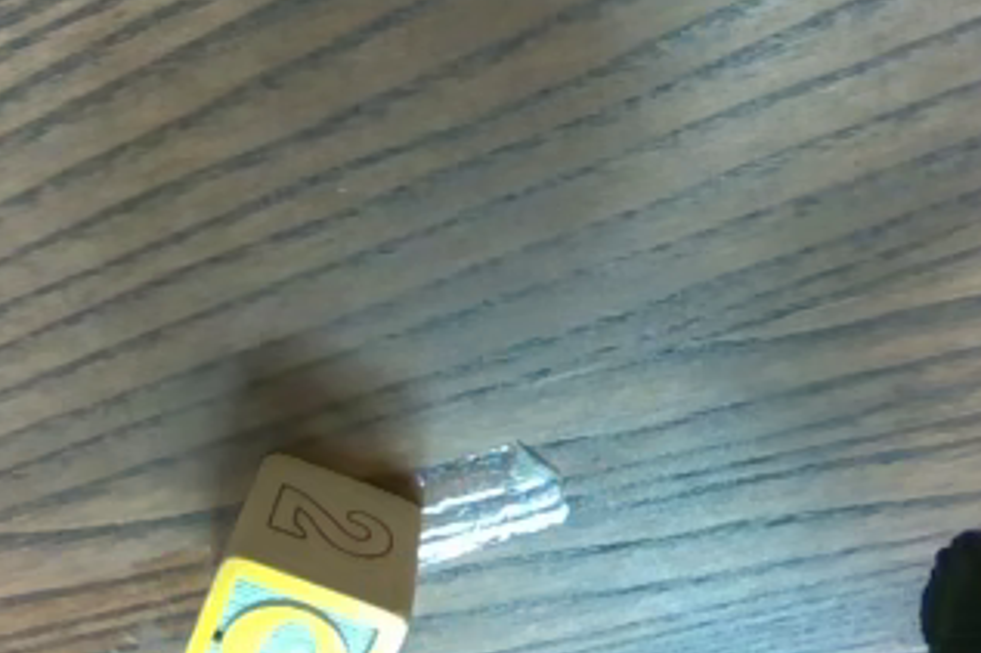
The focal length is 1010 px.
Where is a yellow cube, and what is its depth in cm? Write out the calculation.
Position in the image: (304, 620)
Edges: (218, 575), (397, 642)
Apparent size = sqrt((397 - 218)^2 + (642 - 575)^2) = 191 px
Physical size: about 2.9 cm
Distance from the camera = focal length * physical size / apparent size = 1010 * 2.9 / 191 = 15.3 cm
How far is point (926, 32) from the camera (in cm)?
14.8
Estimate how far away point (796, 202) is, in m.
0.157
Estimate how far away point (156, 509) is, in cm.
18.1
